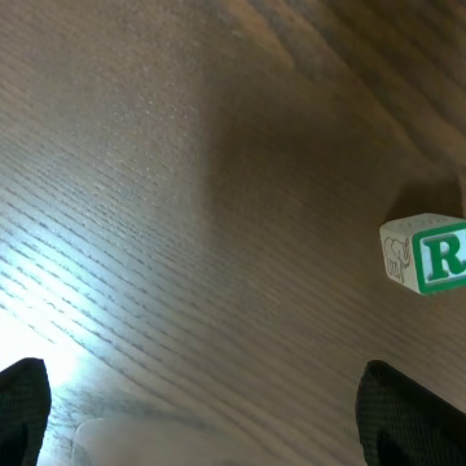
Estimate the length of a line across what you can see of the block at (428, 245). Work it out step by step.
True span ~ 3.9 cm
Edges: (424, 213), (436, 292)
Span in the image = sqrt((436 - 424)**2 + (292 - 213)**2) = 80 px
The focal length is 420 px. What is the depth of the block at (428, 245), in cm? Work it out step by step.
Depth = focal length * true span / span in the image = 420 * 3.9 / 80 = 20.5 cm
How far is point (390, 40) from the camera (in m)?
0.201
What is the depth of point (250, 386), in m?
0.227
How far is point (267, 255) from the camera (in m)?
0.215
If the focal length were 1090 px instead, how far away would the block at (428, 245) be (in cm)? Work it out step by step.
Depth = focal length * true span / span in the image = 1090 * 3.9 / 80 = 53.1 cm
